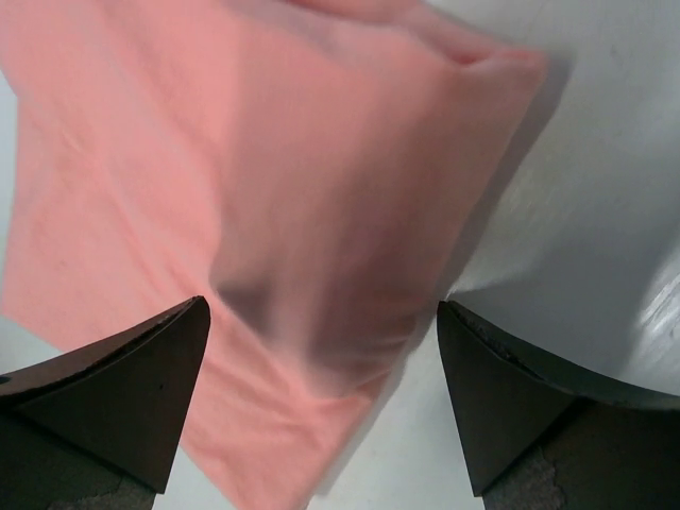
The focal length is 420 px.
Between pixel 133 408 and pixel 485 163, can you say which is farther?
pixel 485 163

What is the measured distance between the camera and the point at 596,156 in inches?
4.64

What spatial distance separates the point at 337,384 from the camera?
15.6cm

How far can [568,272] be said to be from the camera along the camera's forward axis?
0.417 ft

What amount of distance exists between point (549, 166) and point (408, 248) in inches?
1.94

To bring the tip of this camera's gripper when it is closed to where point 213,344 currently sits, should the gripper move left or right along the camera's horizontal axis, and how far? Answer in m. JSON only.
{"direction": "left", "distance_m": 0.049}

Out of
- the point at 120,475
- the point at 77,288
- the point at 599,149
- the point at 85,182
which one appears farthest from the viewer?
the point at 77,288

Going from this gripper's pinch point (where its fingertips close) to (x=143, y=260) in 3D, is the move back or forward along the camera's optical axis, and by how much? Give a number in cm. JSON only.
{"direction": "forward", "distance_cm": 4.1}

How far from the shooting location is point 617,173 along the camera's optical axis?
0.381ft

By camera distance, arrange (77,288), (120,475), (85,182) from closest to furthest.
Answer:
(120,475) → (85,182) → (77,288)

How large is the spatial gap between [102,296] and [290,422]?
11.9 cm

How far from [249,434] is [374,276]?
0.102 m

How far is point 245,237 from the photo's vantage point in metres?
0.157

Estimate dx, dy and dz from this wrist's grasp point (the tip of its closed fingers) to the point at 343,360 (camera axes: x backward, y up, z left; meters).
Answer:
(-0.004, -0.020, -0.008)

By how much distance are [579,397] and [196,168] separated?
0.148 m

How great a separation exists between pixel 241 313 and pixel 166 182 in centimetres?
6.4

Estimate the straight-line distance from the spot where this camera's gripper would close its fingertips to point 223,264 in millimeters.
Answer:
45

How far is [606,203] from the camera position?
0.390 ft

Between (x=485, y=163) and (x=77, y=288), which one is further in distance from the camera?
(x=77, y=288)

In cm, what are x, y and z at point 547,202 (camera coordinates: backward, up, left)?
(-12.6, 1.7, -6.4)

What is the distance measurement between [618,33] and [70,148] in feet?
0.732

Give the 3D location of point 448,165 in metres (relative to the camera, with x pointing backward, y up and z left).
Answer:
(-0.126, 0.028, -0.034)

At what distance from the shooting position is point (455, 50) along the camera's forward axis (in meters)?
0.121

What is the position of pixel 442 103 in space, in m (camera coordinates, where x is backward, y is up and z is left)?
(-0.117, 0.044, -0.029)

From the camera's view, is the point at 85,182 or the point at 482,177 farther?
the point at 85,182

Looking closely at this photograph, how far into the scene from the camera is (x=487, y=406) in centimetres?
10.0

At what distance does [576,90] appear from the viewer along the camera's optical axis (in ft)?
0.385
